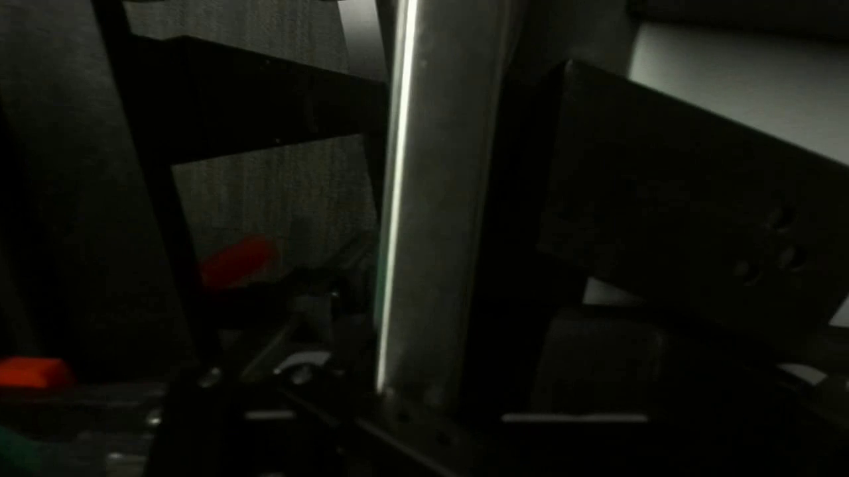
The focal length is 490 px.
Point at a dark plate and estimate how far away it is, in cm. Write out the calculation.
Pixel: (697, 192)
Edge pixels: (662, 300), (732, 122)
Apparent size = √((732 - 662)² + (300 - 122)²) = 191 px
True size ≈ 4.5 cm
Depth = focal length × true size / apparent size = 490 × 4.5 / 191 = 11.5 cm
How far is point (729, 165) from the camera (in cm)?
11.3
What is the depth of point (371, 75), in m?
0.882
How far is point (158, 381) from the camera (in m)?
0.172
